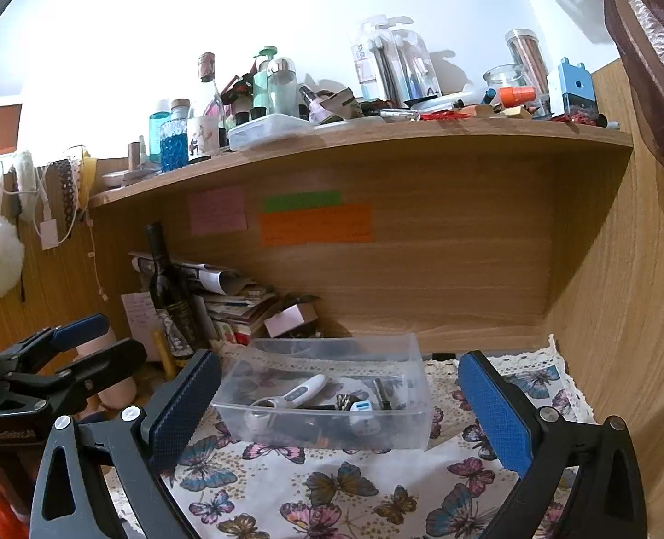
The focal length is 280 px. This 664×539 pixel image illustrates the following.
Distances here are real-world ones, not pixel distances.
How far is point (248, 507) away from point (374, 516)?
13.2 centimetres

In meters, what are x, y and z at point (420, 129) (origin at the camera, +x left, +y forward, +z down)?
(-0.072, 0.206, -0.116)

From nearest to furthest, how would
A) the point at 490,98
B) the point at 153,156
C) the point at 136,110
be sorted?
the point at 490,98, the point at 153,156, the point at 136,110

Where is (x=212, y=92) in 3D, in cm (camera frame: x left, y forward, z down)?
(16.1, 30.3, -23.7)

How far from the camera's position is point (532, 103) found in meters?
0.191

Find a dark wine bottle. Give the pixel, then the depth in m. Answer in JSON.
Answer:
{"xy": [169, 292], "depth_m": 0.396}

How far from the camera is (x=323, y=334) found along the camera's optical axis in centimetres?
54.7

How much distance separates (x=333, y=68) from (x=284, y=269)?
0.384 m

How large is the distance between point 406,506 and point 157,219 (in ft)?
2.228

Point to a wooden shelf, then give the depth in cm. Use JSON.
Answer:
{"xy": [392, 136], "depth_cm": 21.5}

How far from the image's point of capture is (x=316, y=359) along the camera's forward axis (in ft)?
1.464

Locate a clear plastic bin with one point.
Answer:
[406,425]

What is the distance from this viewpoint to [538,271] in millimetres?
392

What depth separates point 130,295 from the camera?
1.454ft

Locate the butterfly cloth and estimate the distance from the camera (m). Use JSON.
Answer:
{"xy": [328, 490], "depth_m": 0.238}

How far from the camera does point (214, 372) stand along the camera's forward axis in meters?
0.102

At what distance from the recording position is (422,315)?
48.1 centimetres

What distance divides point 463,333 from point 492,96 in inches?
15.95

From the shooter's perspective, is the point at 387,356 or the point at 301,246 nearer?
the point at 387,356

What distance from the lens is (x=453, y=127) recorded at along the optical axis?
0.648ft

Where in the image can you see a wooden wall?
[645,338]

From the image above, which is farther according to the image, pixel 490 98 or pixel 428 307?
pixel 428 307
